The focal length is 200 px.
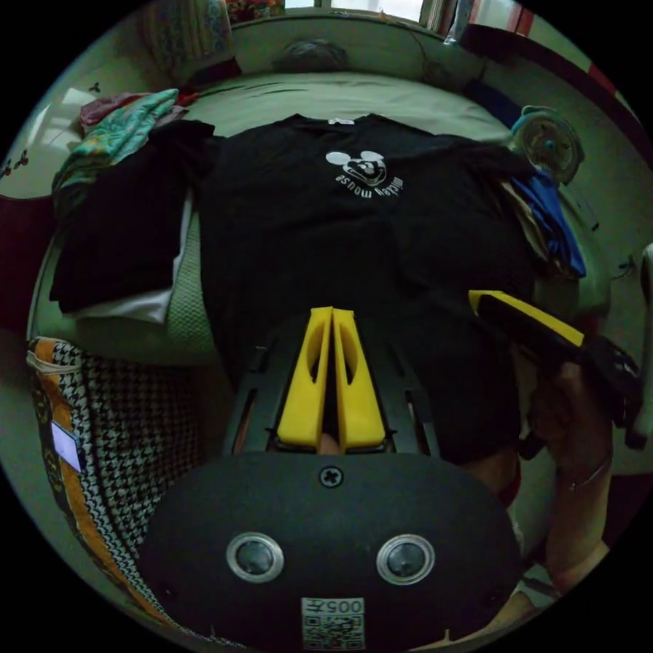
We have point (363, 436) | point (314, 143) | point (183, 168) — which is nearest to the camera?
point (363, 436)

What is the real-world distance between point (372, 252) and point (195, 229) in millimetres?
292

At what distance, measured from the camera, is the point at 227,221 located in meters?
0.274

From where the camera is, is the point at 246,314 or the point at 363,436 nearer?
the point at 363,436

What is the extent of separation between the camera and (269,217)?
27.7 cm

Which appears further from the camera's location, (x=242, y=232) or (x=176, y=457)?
(x=176, y=457)

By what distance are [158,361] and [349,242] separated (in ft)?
1.254

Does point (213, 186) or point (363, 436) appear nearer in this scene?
point (363, 436)

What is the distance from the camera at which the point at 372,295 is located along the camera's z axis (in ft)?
0.848

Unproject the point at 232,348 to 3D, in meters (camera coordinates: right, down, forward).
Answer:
(-0.125, 0.030, 0.257)

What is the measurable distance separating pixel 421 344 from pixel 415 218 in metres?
0.205

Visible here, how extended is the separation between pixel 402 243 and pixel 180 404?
764 mm

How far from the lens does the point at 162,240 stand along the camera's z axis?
9.60 inches

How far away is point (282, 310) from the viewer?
0.829 feet

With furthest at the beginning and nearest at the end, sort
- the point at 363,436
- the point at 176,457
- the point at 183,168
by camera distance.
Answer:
the point at 176,457 > the point at 183,168 > the point at 363,436

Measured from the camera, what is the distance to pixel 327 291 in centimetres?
25.9

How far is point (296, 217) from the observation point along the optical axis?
27.8 cm

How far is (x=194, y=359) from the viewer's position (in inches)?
11.74

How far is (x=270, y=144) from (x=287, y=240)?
27.1 cm

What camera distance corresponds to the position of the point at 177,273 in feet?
0.880

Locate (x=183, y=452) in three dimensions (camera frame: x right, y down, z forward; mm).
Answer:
(-488, 422, 512)

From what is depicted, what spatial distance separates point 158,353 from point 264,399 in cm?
33.7

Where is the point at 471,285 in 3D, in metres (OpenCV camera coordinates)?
(0.220, -0.063, 0.260)
